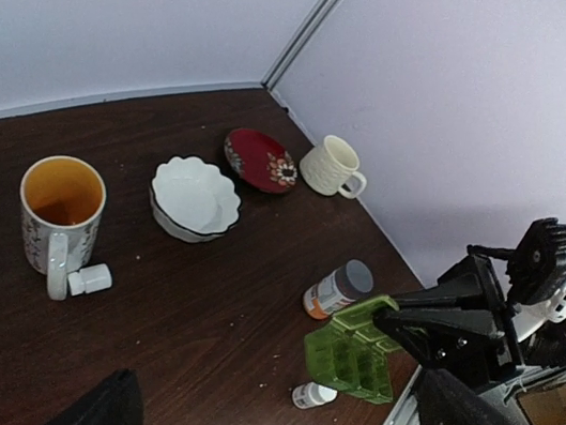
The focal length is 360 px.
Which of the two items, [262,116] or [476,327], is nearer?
[476,327]

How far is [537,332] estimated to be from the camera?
0.24 meters

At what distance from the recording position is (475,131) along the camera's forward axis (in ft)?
2.15

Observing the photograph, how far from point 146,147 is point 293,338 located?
379 mm

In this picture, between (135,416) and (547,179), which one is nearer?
(135,416)

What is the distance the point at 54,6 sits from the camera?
0.37 m

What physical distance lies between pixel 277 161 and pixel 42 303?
49.8 centimetres

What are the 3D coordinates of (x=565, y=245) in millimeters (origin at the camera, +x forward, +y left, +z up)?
(162, -161, -19)

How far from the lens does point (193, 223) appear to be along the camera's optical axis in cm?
51.3

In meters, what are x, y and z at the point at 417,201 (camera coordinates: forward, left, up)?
(0.782, -0.307, 0.024)

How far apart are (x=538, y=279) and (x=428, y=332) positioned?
8.8 centimetres

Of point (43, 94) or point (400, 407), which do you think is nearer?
point (43, 94)

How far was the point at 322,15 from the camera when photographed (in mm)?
770

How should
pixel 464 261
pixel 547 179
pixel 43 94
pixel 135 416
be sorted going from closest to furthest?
pixel 135 416 < pixel 464 261 < pixel 43 94 < pixel 547 179

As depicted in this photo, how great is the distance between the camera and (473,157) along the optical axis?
67.6cm

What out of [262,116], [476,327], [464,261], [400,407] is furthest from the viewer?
[262,116]

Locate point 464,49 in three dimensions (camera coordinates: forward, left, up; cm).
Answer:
(62.0, -37.2, 32.9)

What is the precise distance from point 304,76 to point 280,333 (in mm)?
643

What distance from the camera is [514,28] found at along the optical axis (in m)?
0.54

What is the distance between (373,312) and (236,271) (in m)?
0.32

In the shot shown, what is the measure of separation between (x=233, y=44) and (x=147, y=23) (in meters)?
0.24

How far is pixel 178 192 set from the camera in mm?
524

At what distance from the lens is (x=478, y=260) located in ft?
0.81
